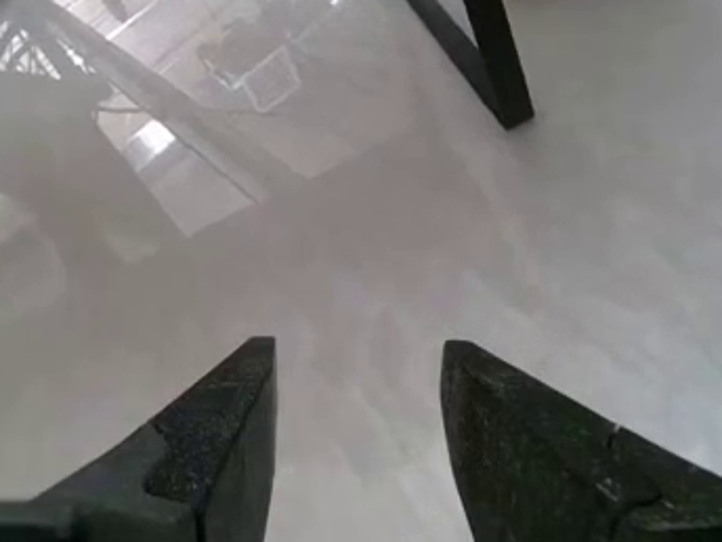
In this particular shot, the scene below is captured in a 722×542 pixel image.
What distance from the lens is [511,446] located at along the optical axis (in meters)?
0.079

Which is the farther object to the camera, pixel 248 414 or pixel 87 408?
pixel 87 408

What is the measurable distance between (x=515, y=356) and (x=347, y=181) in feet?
0.349

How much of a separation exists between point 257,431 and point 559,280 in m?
0.147

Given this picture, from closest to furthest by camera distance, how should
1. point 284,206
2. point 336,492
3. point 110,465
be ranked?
point 110,465, point 336,492, point 284,206

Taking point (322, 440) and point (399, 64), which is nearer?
point (322, 440)

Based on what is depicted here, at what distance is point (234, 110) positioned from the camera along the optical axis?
33.6 cm

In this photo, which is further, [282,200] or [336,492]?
[282,200]

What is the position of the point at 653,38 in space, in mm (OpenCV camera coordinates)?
(109, -87, 259)

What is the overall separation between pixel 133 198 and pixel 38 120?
0.492ft

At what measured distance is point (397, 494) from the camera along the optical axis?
188 mm

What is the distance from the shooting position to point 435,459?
0.624 feet

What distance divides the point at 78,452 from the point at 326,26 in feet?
0.795

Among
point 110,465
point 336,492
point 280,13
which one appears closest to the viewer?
point 110,465

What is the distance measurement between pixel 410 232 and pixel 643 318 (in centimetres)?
8.2

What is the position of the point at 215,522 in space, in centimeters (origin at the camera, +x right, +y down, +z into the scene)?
(-1.4, 2.4, 6.4)

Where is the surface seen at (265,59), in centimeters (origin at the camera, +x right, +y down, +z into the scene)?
(-5.1, -11.3, 35.6)

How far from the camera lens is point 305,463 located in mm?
203

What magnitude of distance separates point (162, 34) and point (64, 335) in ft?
0.762

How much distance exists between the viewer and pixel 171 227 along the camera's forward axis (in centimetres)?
29.6

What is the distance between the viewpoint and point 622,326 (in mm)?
195

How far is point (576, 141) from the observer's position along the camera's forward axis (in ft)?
0.794

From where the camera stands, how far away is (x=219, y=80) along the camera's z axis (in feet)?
1.180
